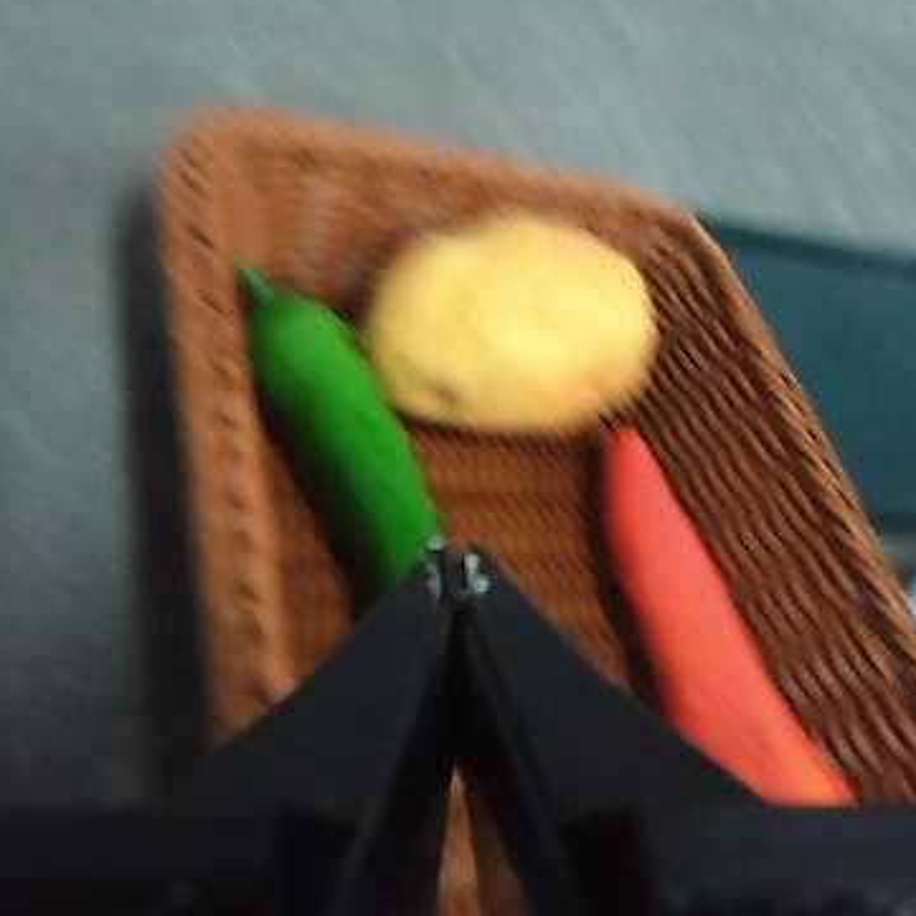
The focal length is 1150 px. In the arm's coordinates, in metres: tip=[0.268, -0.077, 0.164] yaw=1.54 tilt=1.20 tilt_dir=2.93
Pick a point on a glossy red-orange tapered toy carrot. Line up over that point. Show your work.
Glossy red-orange tapered toy carrot: pixel (704, 633)
Going straight down, the gripper lands: below the picture
Error right in the picture ≈ 0.127 m
Error up in the picture ≈ 0.093 m
Picture right, in the arm's axes = (cos(yaw), sin(yaw)) = (cos(1.54), sin(1.54)) = (0.031, 1.000)
Picture up, in the arm's axes = (-sin(yaw), cos(yaw)) = (-1.000, 0.031)
Move = error right * picture right + error up * picture up = 0.127 * (0.031, 1.000) + 0.093 * (-1.000, 0.031) = (-0.089, 0.130) m
Goal = tip + move = (0.268, -0.077) + (-0.089, 0.130) = (0.179, 0.053) m
Distance to move = sqrt((-0.089)^2 + 0.130^2) = 0.158 m
Lined up to begin with (within 0.02 m)? 0.158 >= 0.02, so no
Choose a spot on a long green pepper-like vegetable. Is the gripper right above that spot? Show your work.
Long green pepper-like vegetable: pixel (341, 435)
Going straight down, the gripper lands: below the picture
Error right in the picture ≈ 0.020 m
Error up in the picture ≈ 0.124 m
Picture right, in the arm's axes = (cos(yaw), sin(yaw)) = (cos(1.54), sin(1.54)) = (0.031, 1.000)
Picture up, in the arm's axes = (-sin(yaw), cos(yaw)) = (-1.000, 0.031)
Move = error right * picture right + error up * picture up = 0.020 * (0.031, 1.000) + 0.124 * (-1.000, 0.031) = (-0.123, 0.024) m
Goal = tip + move = (0.268, -0.077) + (-0.123, 0.024) = (0.145, -0.053) m
Distance to move = sqrt((-0.123)^2 + 0.024^2) = 0.125 m
Lined up (within 0.02 m)? 0.125 >= 0.02, so no
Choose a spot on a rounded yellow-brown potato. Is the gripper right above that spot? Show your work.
Rounded yellow-brown potato: pixel (506, 328)
Going straight down, the gripper lands: below the picture
Error right in the picture ≈ 0.057 m
Error up in the picture ≈ 0.157 m
Picture right, in the arm's axes = (cos(yaw), sin(yaw)) = (cos(1.54), sin(1.54)) = (0.031, 1.000)
Picture up, in the arm's axes = (-sin(yaw), cos(yaw)) = (-1.000, 0.031)
Move = error right * picture right + error up * picture up = 0.057 * (0.031, 1.000) + 0.157 * (-1.000, 0.031) = (-0.155, 0.062) m
Goal = tip + move = (0.268, -0.077) + (-0.155, 0.062) = (0.113, -0.015) m
Distance to move = sqrt((-0.155)^2 + 0.062^2) = 0.167 m
Lined up (within 0.02 m)? 0.167 >= 0.02, so no
